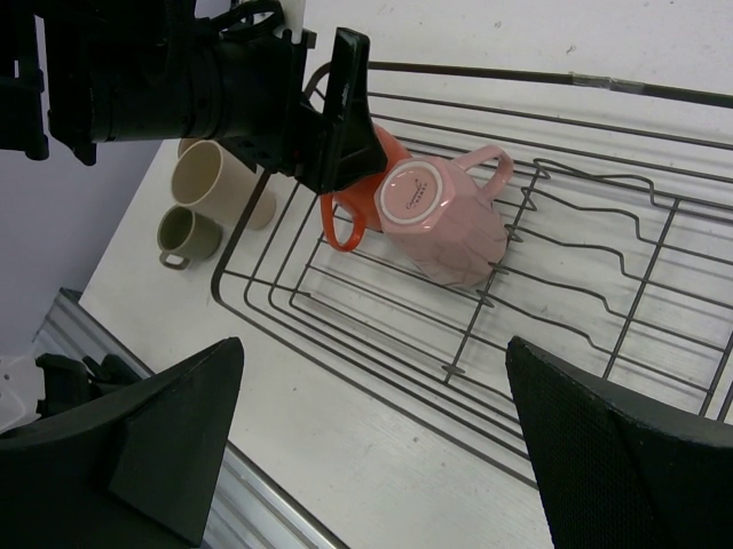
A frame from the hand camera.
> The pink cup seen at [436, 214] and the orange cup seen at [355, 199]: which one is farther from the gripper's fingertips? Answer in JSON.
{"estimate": "orange cup"}
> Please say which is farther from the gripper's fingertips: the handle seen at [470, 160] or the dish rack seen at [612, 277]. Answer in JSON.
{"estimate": "dish rack"}
